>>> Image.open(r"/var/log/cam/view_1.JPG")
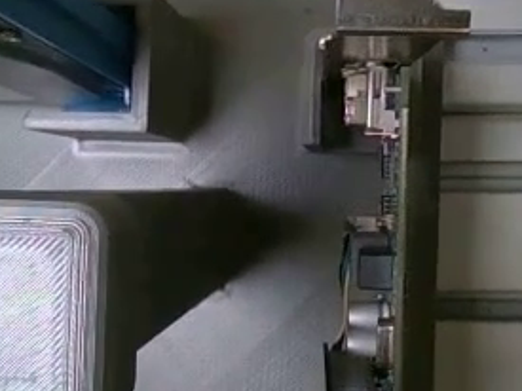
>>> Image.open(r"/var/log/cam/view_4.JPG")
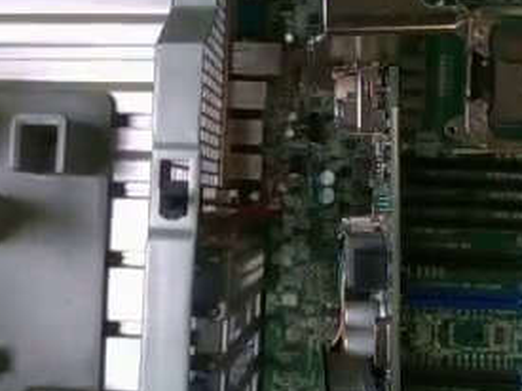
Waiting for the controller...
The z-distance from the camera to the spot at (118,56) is 0.435 m.
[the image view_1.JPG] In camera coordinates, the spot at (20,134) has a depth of 0.238 m.
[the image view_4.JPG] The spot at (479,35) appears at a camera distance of 0.384 m.
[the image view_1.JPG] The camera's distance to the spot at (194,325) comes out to 0.231 m.
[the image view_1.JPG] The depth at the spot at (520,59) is 0.224 m.
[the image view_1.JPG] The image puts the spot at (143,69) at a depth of 0.192 m.
